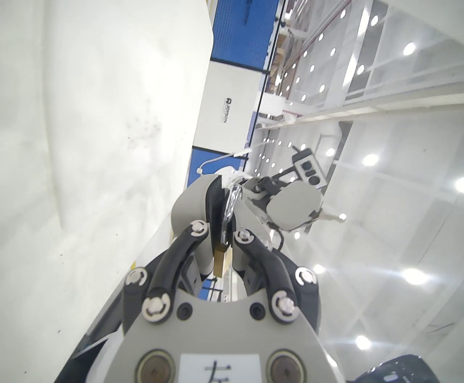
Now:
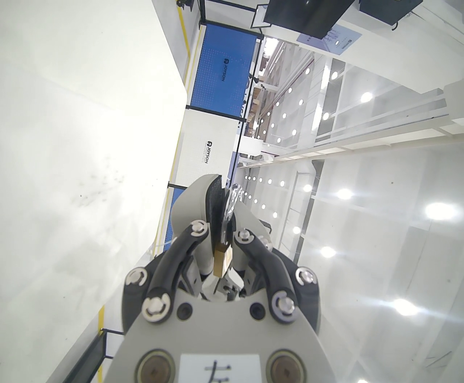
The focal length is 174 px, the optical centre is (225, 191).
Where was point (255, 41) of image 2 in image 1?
out of view
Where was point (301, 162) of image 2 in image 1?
[327, 123]
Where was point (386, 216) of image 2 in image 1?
[411, 186]
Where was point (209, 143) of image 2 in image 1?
[228, 100]
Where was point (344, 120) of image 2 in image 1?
[382, 75]
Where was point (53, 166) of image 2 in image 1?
[106, 102]
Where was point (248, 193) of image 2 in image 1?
[265, 157]
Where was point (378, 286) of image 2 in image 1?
[390, 254]
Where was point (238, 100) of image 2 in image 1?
[262, 50]
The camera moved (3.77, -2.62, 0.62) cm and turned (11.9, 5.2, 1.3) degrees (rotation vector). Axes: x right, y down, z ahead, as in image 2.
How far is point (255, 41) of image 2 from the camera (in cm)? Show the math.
Same point in image 1: out of view, so can't triangulate
Depth by eye: about 280.2 cm
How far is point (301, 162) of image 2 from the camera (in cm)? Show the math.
Same point in image 1: (327, 123)
Lens distortion: small
Corrected for the turn = (327, 123) rotated by (-11.9, -5.2, -1.3) degrees = (301, 162)
Disparity in x = 301 - 301 = 0 px, too small to triangulate
Depth by eye: about 886.8 cm
